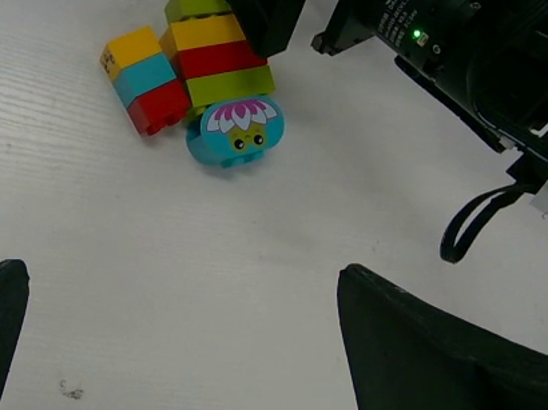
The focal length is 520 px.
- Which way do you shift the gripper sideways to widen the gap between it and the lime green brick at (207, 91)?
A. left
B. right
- A
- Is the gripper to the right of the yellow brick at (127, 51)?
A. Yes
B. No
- A
